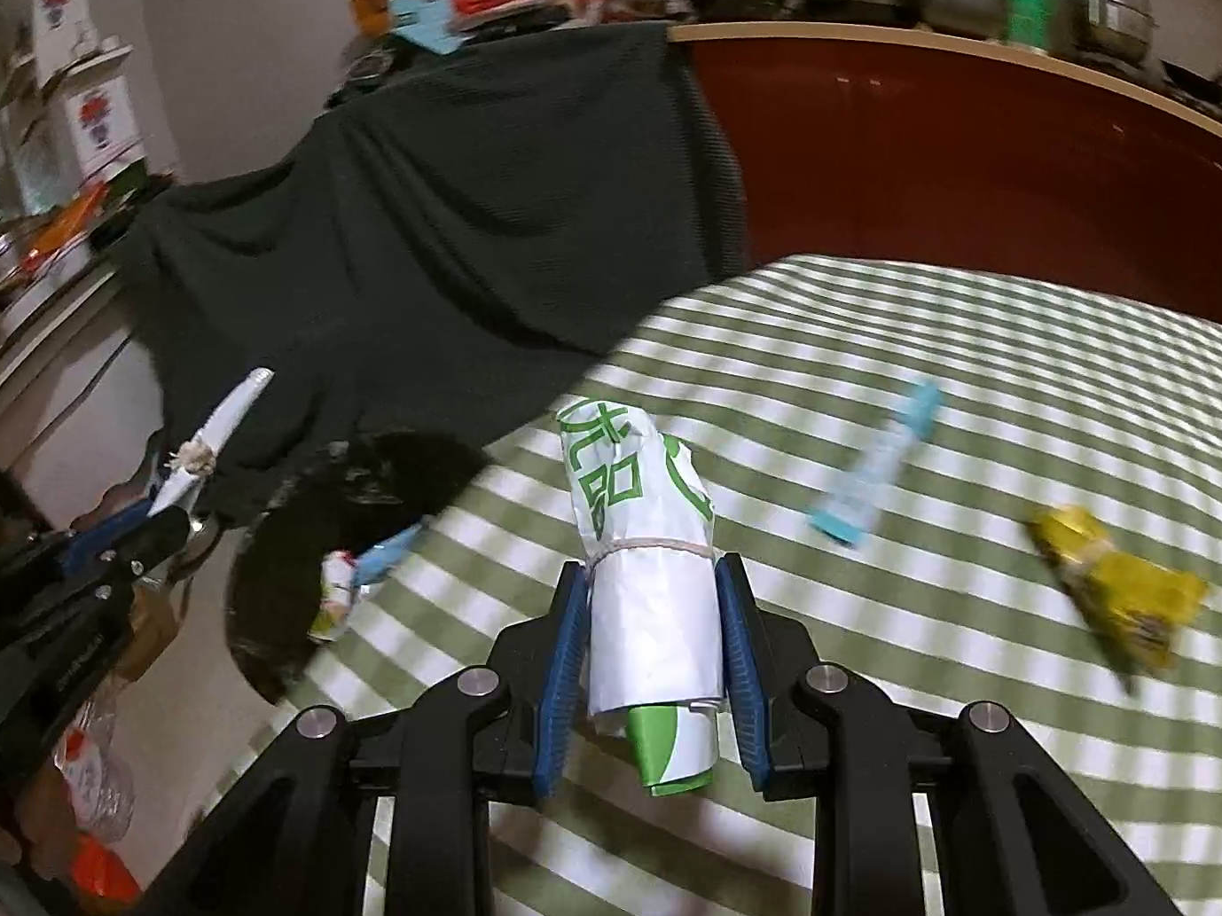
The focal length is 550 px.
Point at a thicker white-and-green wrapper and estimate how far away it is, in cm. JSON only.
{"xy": [654, 650], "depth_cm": 9.3}
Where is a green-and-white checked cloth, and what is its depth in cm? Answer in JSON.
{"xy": [590, 889], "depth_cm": 11.7}
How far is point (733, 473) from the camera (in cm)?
22.7
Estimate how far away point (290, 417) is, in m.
1.21
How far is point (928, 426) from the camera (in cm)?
22.8
